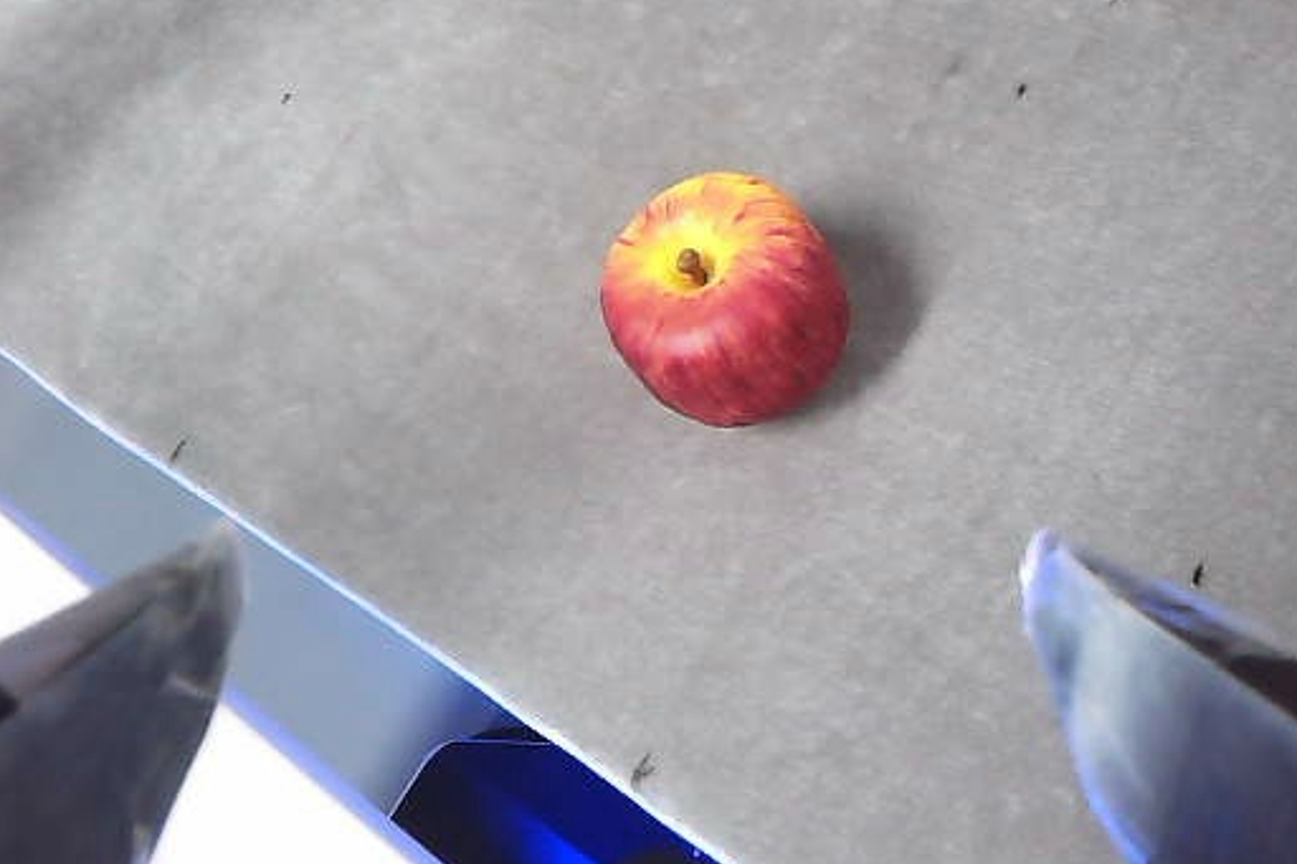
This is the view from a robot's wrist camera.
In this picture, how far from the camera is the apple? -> I'd say 31.5 centimeters.
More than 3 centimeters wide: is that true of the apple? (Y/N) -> Y
